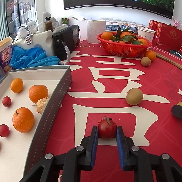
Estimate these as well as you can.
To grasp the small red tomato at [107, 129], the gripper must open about 22 mm.
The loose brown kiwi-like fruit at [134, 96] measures 28 mm across.
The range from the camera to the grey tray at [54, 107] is 131 mm.
